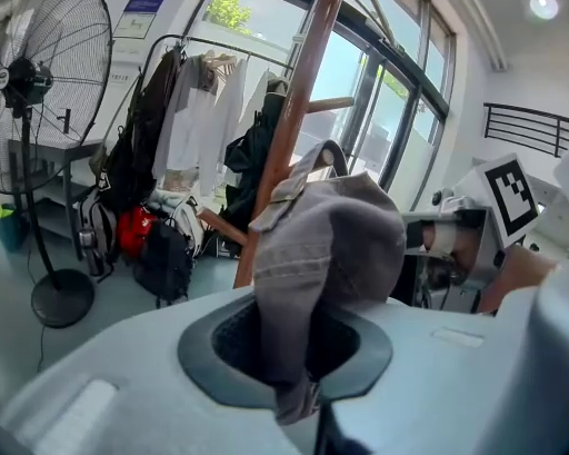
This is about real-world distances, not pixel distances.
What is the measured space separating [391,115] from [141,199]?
8.236 ft

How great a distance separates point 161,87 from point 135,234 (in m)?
0.858

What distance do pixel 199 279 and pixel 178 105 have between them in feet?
3.388

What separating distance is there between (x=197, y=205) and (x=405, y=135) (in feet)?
7.702

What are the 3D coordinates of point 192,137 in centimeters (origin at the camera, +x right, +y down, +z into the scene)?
(-55.5, -53.2, 83.7)

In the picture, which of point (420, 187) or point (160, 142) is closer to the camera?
point (160, 142)

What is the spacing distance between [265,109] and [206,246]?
3.395 feet

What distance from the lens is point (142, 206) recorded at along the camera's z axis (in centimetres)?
97.3

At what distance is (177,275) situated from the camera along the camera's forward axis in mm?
860

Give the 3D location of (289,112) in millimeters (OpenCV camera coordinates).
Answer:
(7, -141, 178)

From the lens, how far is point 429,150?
1.926 metres

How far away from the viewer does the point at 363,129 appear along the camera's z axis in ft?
4.793

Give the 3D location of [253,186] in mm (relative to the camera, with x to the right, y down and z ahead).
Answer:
(-44, -58, 231)

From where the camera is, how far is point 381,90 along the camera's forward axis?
4.275ft

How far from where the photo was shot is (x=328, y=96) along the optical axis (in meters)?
1.238

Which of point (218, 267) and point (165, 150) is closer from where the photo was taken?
point (165, 150)

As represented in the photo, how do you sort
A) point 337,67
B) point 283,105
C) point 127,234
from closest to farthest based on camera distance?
point 283,105, point 127,234, point 337,67

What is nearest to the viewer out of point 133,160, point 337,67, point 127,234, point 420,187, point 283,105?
point 283,105

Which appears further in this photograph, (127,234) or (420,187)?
(420,187)

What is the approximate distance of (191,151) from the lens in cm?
88.5

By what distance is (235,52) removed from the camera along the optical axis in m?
0.663

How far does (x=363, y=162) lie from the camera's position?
1.678 metres

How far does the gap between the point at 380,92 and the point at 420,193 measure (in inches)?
65.67
